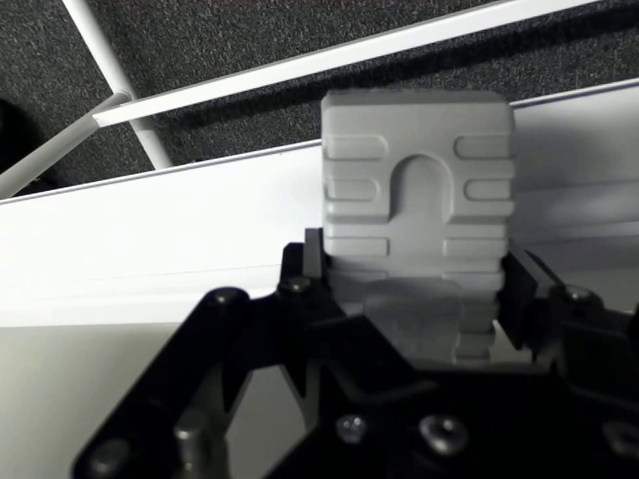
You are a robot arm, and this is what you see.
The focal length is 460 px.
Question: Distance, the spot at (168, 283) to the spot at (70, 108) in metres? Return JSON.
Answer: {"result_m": 0.945}

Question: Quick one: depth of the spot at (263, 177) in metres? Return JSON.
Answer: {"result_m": 0.239}

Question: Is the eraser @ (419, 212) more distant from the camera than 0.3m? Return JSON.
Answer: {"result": false}

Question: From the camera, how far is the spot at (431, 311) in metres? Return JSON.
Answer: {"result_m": 0.157}

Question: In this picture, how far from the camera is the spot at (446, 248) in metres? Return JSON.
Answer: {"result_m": 0.151}

